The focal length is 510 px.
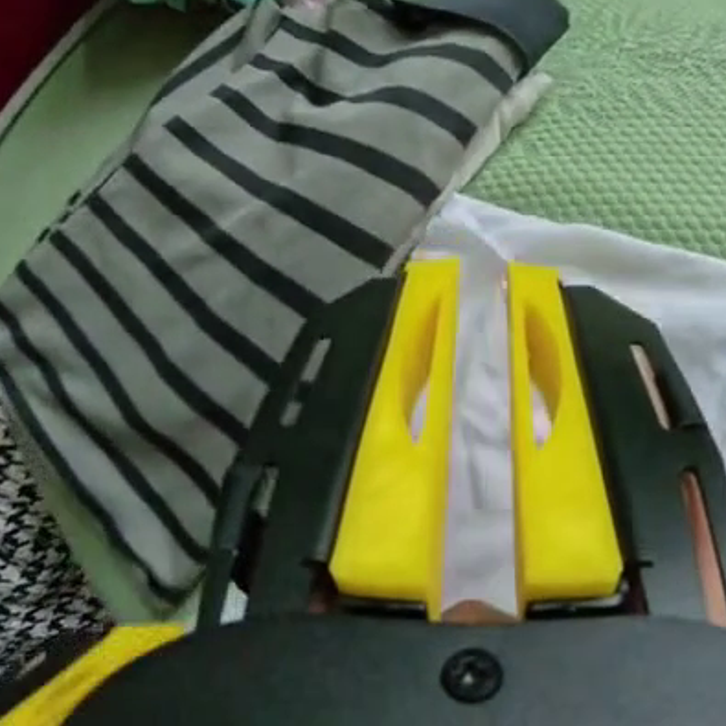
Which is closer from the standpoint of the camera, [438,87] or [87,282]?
[438,87]

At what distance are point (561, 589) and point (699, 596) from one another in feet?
0.059

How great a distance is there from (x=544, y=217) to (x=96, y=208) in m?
0.285

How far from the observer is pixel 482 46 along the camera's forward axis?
0.733 feet

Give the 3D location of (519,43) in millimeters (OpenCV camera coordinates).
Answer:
(75, -163, 222)

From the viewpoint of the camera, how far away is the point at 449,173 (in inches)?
9.27

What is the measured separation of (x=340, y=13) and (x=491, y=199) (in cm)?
15.8

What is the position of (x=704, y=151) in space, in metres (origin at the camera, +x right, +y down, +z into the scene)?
(0.164, -0.100, 0.197)

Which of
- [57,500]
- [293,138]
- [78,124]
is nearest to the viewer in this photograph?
[293,138]

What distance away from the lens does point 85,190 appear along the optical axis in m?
0.346

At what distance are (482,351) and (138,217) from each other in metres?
0.228

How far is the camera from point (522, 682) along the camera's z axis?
4.8 centimetres

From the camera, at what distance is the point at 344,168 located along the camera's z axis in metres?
0.238

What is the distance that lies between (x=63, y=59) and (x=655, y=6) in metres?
0.730

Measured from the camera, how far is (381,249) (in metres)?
0.234

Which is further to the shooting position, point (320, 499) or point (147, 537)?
point (147, 537)

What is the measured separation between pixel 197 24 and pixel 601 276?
51.2 centimetres

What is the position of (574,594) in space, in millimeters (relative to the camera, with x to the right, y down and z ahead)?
(26, 31, 61)

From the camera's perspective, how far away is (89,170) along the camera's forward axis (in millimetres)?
463

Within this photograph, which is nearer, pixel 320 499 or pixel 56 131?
pixel 320 499

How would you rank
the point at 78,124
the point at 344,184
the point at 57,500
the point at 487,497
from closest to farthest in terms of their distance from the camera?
1. the point at 487,497
2. the point at 344,184
3. the point at 57,500
4. the point at 78,124

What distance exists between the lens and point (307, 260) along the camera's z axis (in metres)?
0.242

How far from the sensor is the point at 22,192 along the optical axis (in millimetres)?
521
